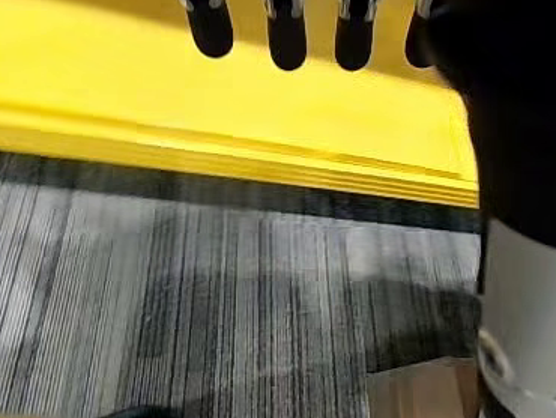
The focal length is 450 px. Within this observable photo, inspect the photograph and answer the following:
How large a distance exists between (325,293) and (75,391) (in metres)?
0.28

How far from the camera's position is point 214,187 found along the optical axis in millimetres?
599

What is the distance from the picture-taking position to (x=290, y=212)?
611mm

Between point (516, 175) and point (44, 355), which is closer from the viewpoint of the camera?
point (516, 175)

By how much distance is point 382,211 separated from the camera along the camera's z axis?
64.0 centimetres

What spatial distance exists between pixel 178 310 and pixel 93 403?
0.11 meters

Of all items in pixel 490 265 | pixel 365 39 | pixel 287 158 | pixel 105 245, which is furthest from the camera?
pixel 105 245

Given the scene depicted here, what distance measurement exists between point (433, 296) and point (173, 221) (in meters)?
0.35

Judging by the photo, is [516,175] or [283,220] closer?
[516,175]

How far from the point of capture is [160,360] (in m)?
0.51

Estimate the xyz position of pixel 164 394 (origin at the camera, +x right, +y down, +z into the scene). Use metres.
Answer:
(-0.112, 0.188, 0.501)

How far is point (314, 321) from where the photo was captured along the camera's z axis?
56.4 cm

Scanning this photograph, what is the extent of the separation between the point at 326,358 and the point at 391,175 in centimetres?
25.4

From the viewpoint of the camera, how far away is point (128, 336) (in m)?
0.51

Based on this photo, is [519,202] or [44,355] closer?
[519,202]

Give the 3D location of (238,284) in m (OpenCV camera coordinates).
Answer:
(-0.045, 0.089, 0.561)

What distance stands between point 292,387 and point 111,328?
204 millimetres

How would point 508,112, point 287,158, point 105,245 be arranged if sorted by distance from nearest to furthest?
1. point 508,112
2. point 287,158
3. point 105,245

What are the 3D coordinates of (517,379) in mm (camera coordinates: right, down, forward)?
(50, 36, 92)

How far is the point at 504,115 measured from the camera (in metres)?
0.06

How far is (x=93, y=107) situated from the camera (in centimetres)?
39.8

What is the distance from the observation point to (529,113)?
5.7 centimetres

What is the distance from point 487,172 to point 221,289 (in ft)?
1.65
